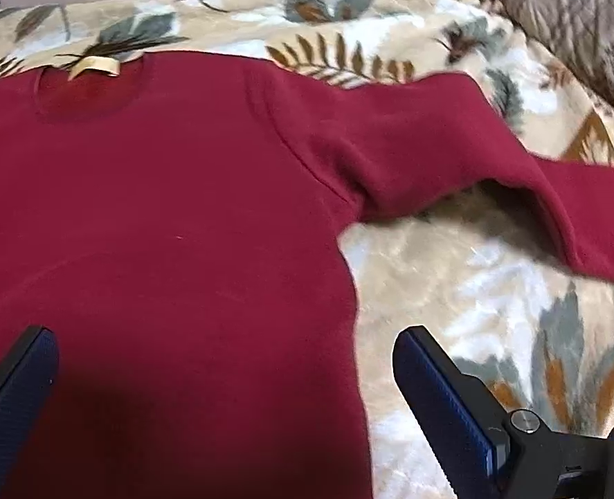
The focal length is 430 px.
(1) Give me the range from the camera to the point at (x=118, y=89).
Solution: 0.311 m.
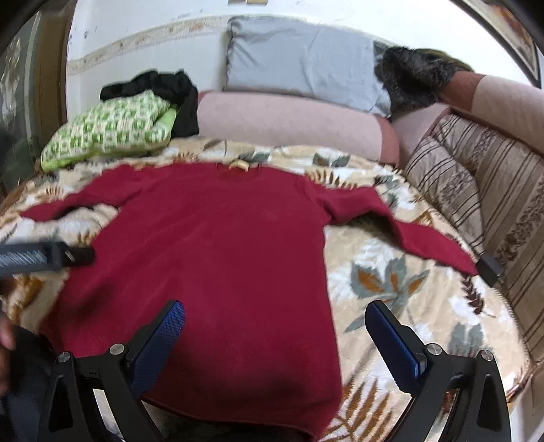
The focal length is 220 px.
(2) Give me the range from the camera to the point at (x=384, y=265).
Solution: 0.285 m.
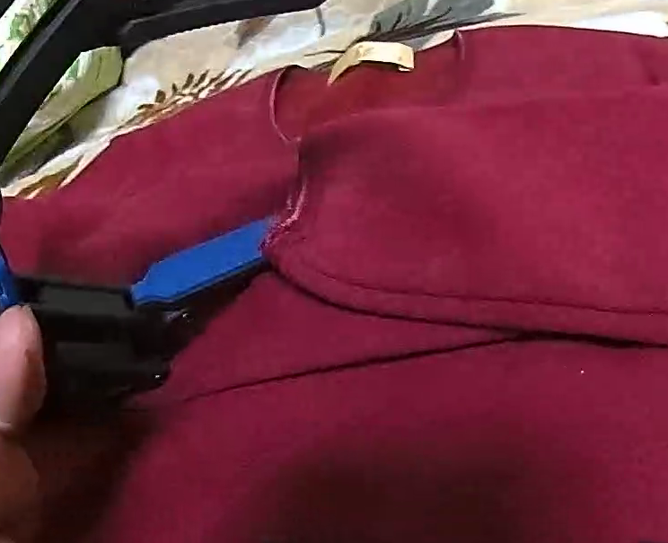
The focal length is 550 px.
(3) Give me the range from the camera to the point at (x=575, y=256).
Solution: 0.133 m.
